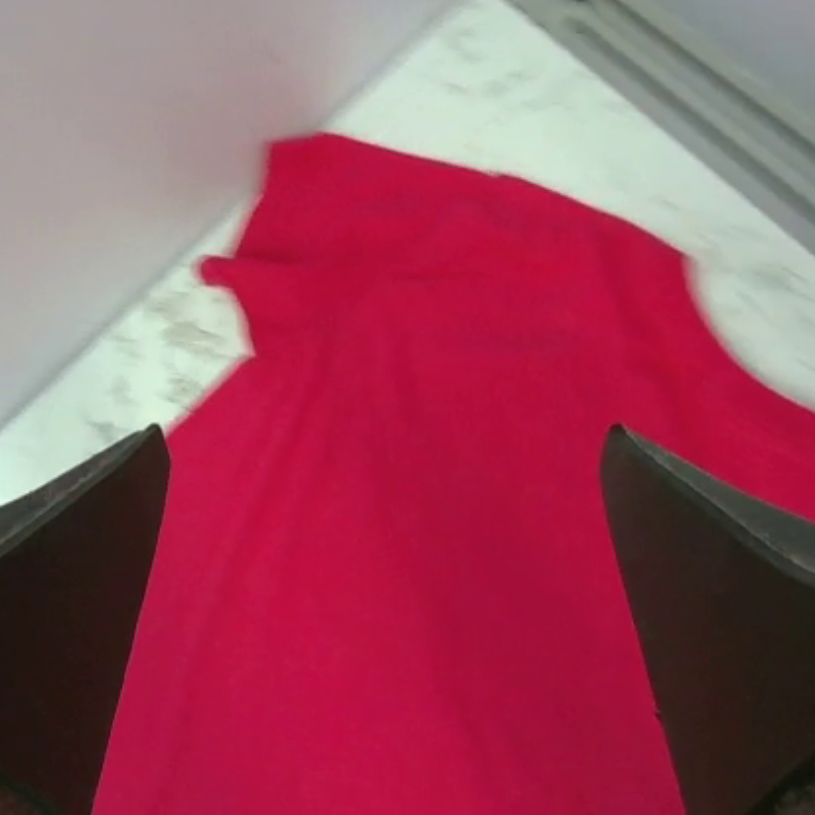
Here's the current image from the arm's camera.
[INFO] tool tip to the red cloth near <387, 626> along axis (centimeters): 9
